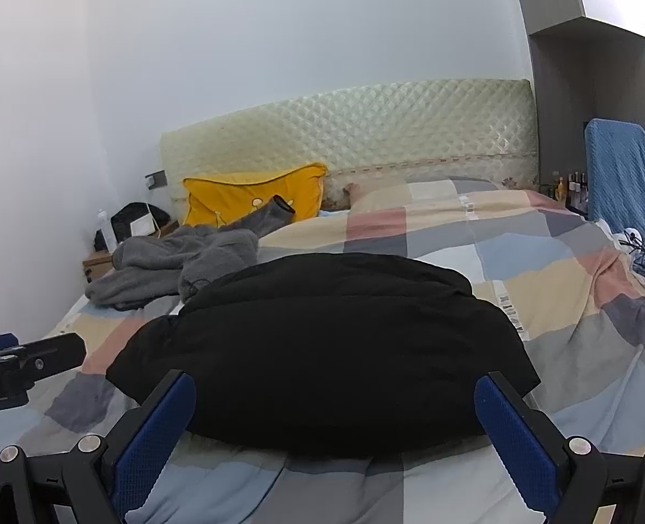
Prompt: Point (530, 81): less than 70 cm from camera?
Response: no

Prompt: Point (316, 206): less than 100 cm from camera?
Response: no

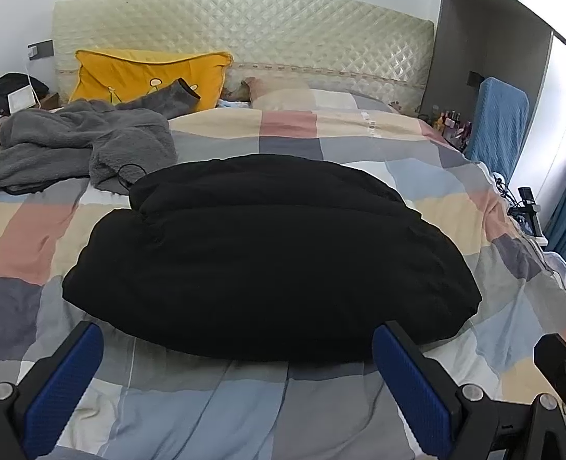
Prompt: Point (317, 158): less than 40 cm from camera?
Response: no

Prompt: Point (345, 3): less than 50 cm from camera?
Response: no

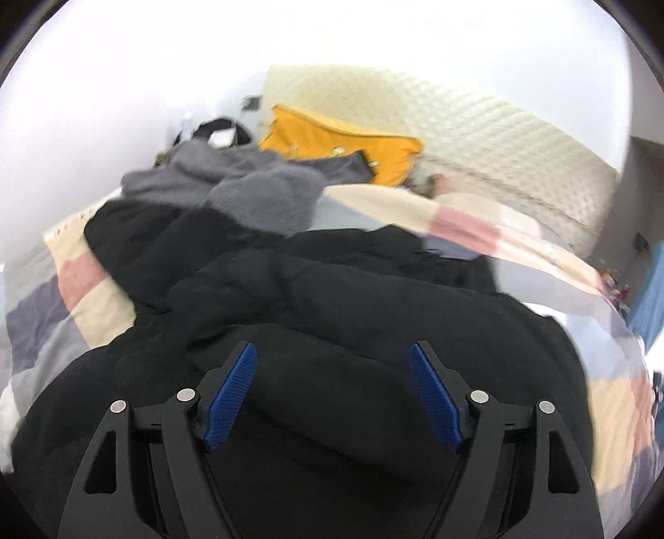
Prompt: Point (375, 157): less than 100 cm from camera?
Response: yes

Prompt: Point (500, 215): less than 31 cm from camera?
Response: no

